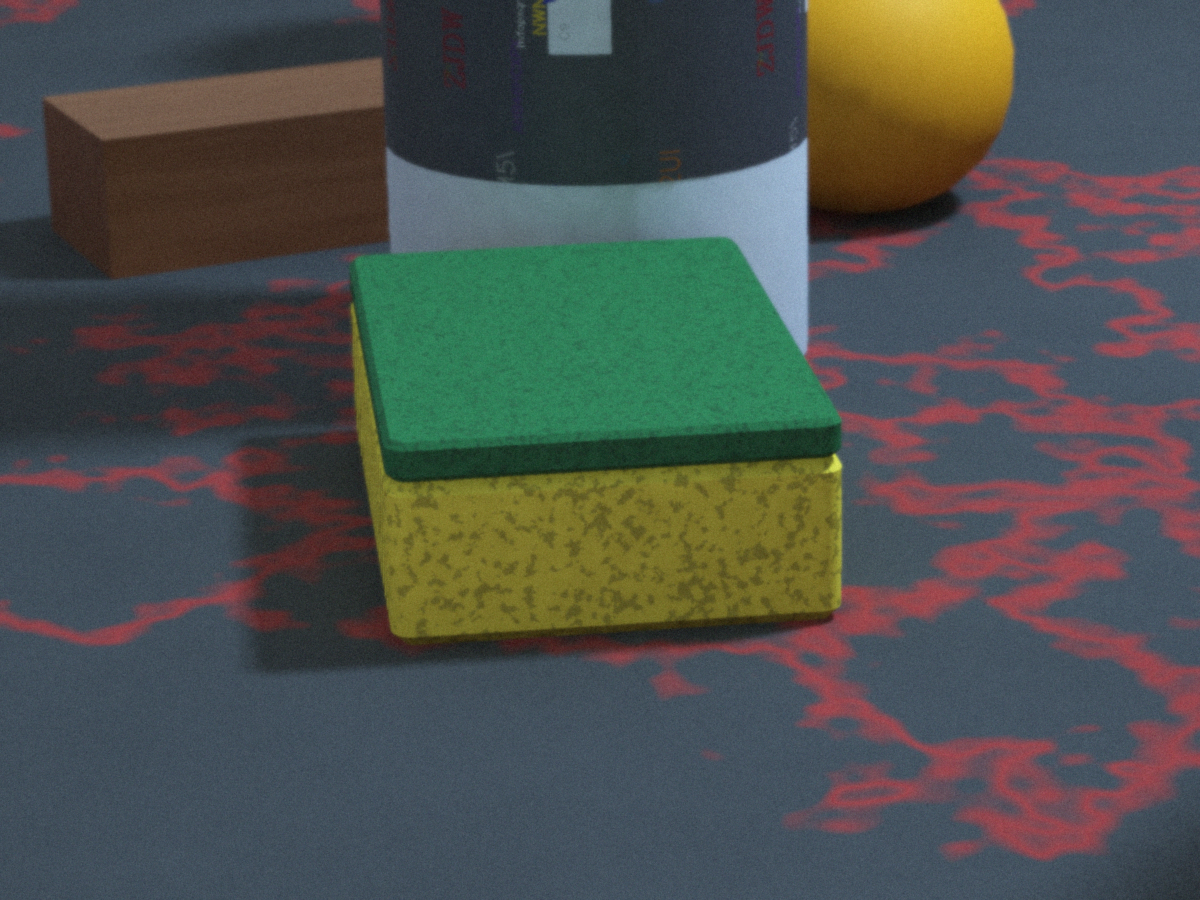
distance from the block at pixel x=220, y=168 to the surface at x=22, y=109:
15.5 cm
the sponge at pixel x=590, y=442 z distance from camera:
48.7 cm
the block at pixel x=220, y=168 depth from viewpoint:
68.4 cm
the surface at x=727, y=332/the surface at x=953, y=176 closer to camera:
the surface at x=727, y=332
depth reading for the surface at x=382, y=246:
70.0 cm
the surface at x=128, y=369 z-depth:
62.4 cm
